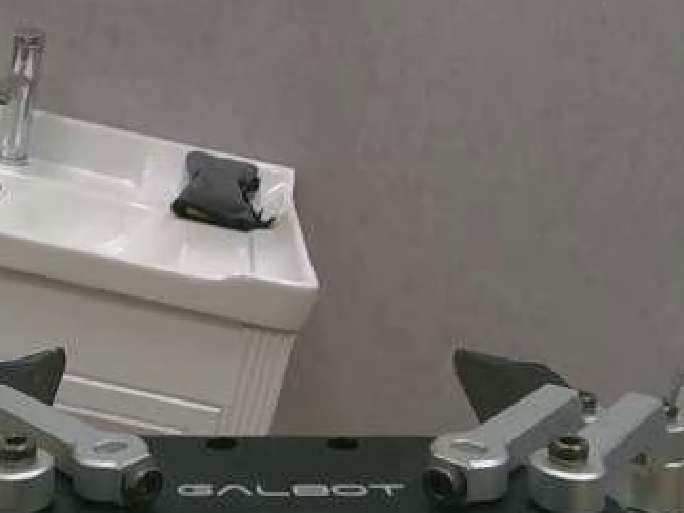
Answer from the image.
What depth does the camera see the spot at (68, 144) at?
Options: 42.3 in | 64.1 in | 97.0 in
42.3 in
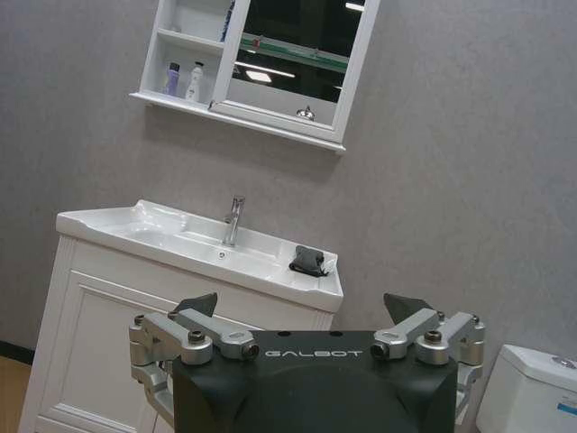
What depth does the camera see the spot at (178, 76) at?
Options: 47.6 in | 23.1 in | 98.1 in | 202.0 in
47.6 in
